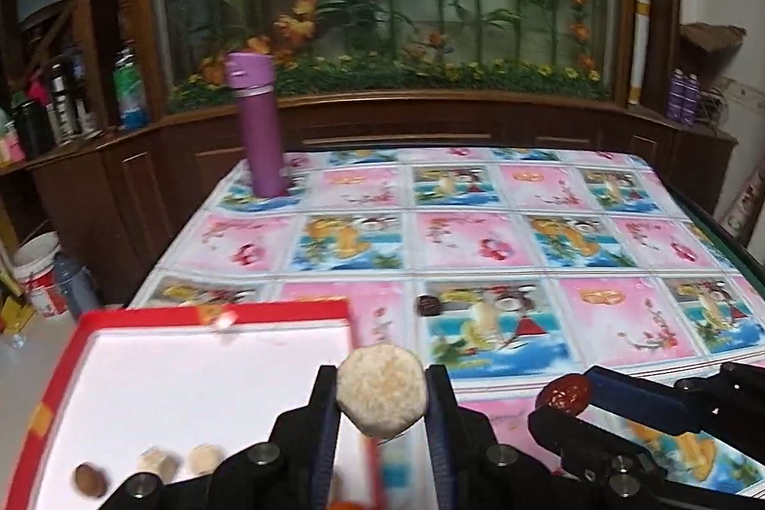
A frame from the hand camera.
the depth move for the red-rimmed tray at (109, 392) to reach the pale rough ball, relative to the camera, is closer
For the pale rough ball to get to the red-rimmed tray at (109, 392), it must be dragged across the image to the left.
